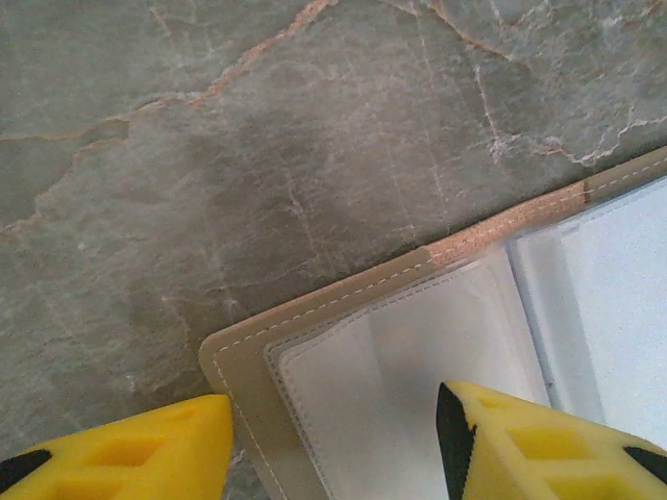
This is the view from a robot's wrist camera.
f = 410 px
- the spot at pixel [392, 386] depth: 11cm
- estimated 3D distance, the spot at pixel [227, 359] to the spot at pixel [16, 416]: 5cm
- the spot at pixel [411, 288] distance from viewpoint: 10cm
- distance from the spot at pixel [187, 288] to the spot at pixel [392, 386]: 6cm
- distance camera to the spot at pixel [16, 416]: 9cm
